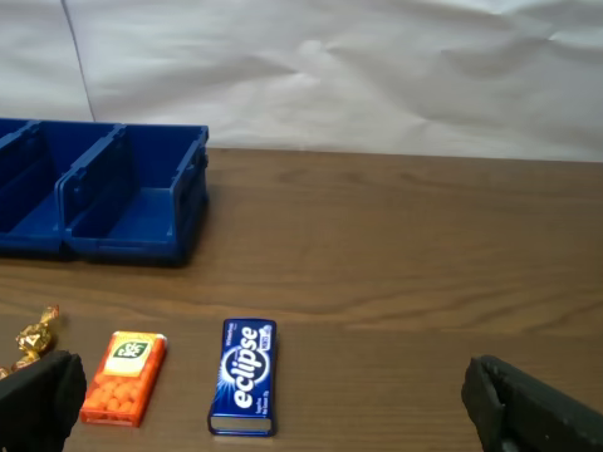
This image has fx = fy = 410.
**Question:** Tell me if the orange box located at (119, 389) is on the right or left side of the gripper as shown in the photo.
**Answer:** left

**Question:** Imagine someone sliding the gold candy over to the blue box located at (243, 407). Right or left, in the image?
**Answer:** right

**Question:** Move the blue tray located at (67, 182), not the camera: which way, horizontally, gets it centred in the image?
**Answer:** right

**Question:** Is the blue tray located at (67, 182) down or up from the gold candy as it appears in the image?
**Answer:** up

